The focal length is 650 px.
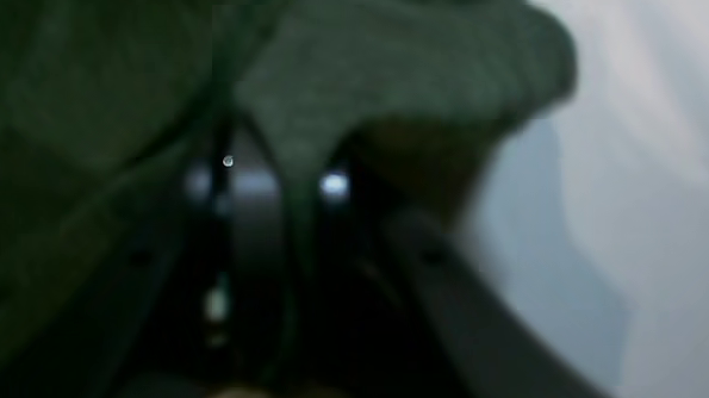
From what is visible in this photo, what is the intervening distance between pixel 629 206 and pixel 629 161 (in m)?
0.012

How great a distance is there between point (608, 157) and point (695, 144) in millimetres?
20

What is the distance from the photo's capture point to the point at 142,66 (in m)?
0.228

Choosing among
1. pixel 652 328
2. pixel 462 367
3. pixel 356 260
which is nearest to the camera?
pixel 462 367

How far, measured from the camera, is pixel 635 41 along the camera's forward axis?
17.8 centimetres

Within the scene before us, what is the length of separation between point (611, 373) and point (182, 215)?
0.124 m

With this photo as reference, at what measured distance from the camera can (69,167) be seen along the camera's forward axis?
235mm

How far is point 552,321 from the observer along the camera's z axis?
175 millimetres

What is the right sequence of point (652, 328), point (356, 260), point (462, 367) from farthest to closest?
point (652, 328), point (356, 260), point (462, 367)

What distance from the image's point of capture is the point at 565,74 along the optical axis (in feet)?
0.593

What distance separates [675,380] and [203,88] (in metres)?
0.158

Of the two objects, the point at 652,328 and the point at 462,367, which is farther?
the point at 652,328

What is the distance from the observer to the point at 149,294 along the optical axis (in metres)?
0.074

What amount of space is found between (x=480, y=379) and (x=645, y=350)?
0.119m

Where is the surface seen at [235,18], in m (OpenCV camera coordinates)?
(-0.040, -0.060, 0.214)

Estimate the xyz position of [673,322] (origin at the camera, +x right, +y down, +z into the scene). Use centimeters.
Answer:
(7.6, 3.0, 16.4)

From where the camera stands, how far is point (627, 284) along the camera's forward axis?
0.170 metres

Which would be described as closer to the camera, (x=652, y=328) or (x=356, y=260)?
(x=356, y=260)

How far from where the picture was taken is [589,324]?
0.172 meters

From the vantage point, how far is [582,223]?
0.176 meters

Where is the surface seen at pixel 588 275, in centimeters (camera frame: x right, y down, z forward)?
(5.9, 2.0, 17.4)
